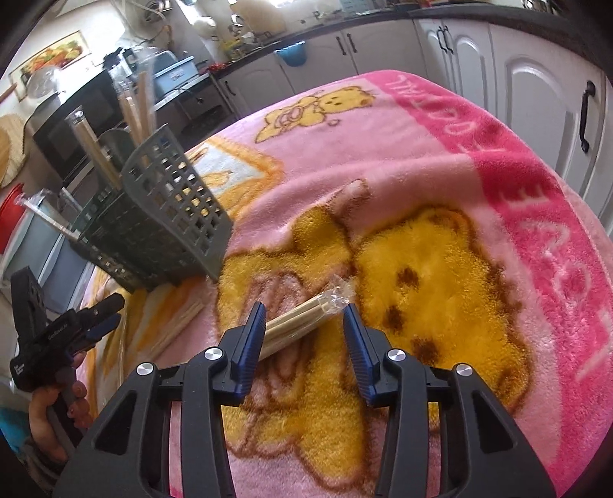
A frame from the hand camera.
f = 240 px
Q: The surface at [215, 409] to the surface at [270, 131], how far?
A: 15.3 in
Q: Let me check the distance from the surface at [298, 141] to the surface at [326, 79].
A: 47.0 in
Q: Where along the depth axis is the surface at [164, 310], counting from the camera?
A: 7.7 in
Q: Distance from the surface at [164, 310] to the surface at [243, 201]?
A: 5.6 in
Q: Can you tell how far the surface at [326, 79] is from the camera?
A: 43.3 in
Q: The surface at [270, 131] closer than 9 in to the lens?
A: no
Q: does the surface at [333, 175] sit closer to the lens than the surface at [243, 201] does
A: yes
